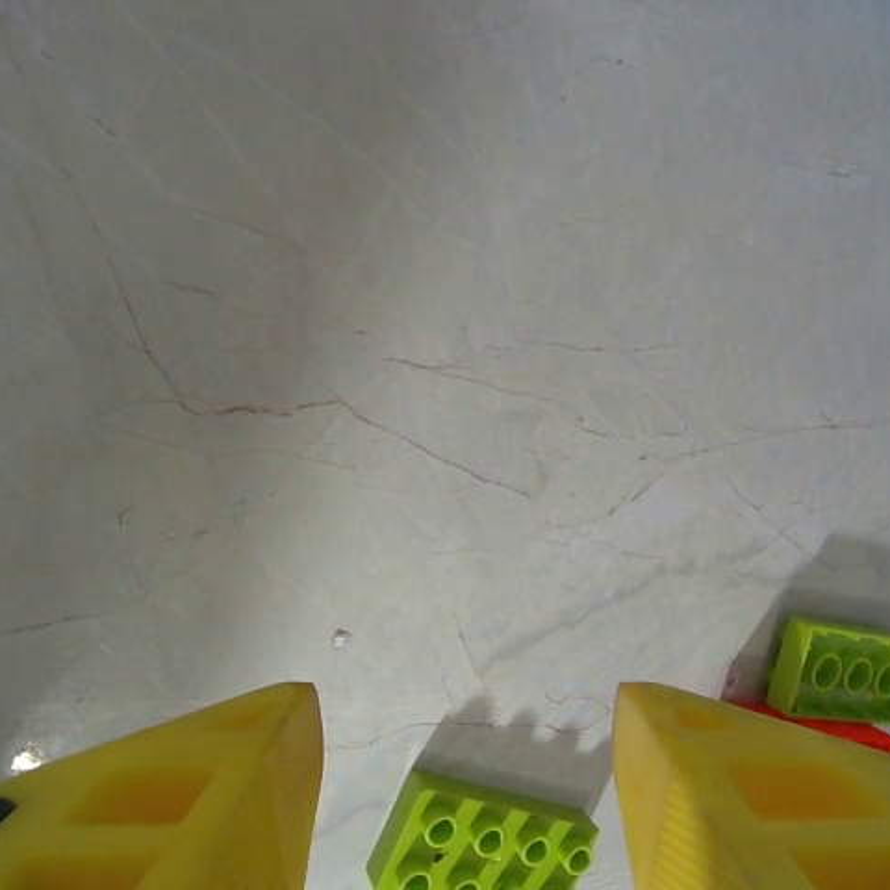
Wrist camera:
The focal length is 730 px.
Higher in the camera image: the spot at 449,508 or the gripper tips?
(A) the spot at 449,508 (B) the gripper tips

(A) the spot at 449,508

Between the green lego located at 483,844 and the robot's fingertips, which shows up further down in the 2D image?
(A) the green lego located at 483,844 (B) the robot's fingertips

(A) the green lego located at 483,844

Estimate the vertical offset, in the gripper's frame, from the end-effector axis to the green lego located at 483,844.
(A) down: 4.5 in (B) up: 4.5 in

(A) down: 4.5 in

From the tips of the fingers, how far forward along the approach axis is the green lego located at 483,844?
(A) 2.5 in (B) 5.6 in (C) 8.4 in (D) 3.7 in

(A) 2.5 in

